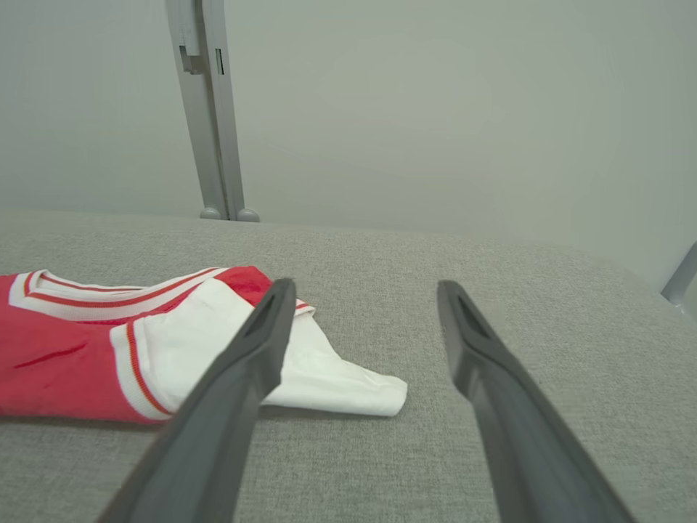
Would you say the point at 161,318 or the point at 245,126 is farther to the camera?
the point at 245,126

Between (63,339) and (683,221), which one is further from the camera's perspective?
(683,221)

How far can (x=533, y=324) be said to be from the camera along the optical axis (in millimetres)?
266

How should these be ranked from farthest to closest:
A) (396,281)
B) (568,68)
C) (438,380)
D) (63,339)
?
(568,68) → (396,281) → (438,380) → (63,339)

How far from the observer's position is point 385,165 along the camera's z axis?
2.061 feet

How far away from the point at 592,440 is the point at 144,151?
700 mm

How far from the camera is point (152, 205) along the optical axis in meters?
0.666

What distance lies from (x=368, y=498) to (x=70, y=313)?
8.13 inches

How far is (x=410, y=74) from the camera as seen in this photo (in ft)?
1.804

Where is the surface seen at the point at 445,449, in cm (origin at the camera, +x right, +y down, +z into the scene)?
(4.9, 9.5, 18.0)

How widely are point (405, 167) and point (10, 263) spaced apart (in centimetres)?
53.7

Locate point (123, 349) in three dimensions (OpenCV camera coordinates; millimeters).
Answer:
(-108, 42, 172)

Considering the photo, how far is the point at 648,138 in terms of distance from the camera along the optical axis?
607 millimetres

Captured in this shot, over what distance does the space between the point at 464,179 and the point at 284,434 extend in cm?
57.3

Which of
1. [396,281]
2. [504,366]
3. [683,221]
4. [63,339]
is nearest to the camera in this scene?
[504,366]

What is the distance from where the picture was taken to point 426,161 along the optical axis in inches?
24.59

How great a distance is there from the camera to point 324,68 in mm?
546

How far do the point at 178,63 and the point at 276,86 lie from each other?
0.148 meters

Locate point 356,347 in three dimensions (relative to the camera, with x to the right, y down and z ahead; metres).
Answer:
(0.005, 0.055, 0.231)

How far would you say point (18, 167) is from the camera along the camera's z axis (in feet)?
2.032

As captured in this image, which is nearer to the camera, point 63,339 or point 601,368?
point 63,339

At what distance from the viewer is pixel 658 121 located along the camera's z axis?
0.591 metres

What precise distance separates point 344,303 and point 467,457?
12.8 centimetres
